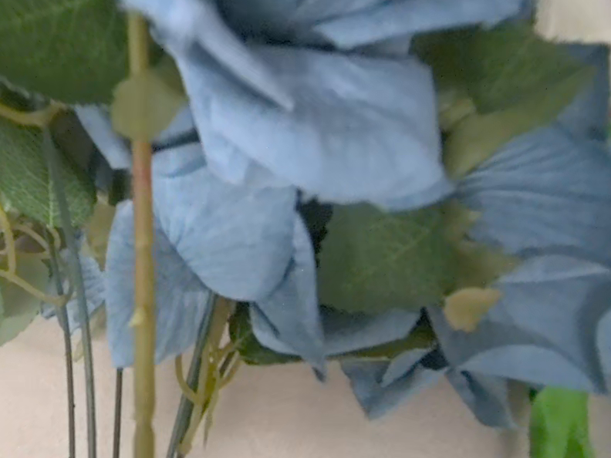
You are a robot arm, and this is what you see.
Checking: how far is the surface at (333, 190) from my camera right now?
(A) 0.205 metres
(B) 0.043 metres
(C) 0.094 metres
C
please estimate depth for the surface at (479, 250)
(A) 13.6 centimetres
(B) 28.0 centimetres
A
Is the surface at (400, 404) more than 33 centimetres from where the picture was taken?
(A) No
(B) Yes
A
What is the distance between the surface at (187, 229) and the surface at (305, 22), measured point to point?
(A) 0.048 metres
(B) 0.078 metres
A
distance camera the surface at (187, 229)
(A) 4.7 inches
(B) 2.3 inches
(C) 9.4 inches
A
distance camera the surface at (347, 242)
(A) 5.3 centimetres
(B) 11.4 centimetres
B
